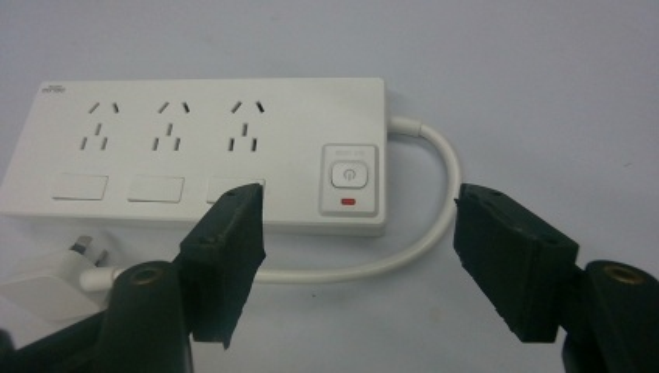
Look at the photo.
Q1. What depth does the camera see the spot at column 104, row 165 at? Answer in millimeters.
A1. 183 millimetres

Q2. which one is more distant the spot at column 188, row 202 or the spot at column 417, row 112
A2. the spot at column 417, row 112

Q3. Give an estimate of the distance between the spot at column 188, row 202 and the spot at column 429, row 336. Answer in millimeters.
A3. 137 millimetres

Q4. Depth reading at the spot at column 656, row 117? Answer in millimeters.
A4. 188 millimetres

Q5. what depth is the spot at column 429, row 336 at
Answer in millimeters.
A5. 164 millimetres

